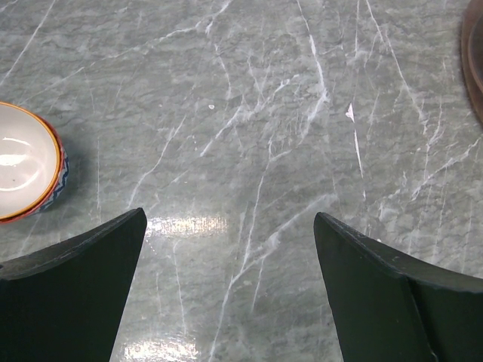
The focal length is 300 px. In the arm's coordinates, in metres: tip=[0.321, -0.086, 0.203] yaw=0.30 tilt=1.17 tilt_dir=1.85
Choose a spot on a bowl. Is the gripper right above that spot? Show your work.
Bowl: pixel (34, 160)
Spot straight below the gripper: (226, 247)
Error right in the picture ≈ -0.210 m
Error up in the picture ≈ 0.084 m
Picture right, in the arm's axes = (cos(yaw), sin(yaw)) = (cos(0.30), sin(0.30)) = (0.955, 0.296)
Picture up, in the arm's axes = (-sin(yaw), cos(yaw)) = (-0.296, 0.955)
Move = error right * picture right + error up * picture up = -0.210 * (0.955, 0.296) + 0.084 * (-0.296, 0.955) = (-0.225, 0.018) m
Goal = tip + move = (0.321, -0.086) + (-0.225, 0.018) = (0.096, -0.068) m
Distance to move = sqrt((-0.225)^2 + 0.018^2) = 0.226 m
Lined up (within 0.02 m)? 0.226 >= 0.02, so no
